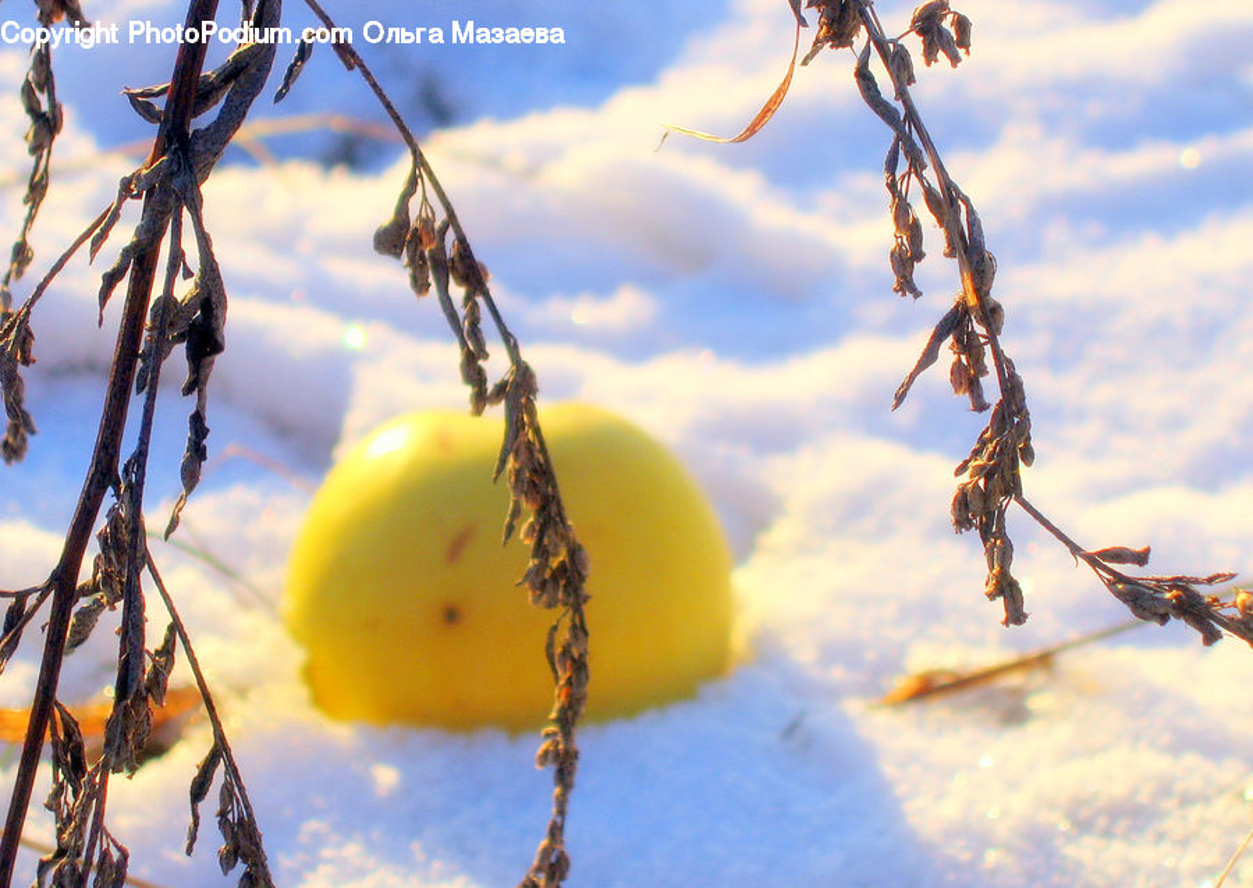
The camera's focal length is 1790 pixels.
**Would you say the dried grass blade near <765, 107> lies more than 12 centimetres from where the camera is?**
yes

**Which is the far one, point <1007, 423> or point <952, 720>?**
I think point <952, 720>.

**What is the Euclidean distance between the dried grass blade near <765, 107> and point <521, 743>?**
15.4 centimetres

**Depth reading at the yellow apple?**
Looks like 31.1 centimetres.

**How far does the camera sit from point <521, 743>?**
Its depth is about 31.1 centimetres.

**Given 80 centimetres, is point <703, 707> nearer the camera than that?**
yes

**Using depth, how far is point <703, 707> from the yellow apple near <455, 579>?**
Roughly 5.2 centimetres.

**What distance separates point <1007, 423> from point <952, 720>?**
15.7 centimetres or so.

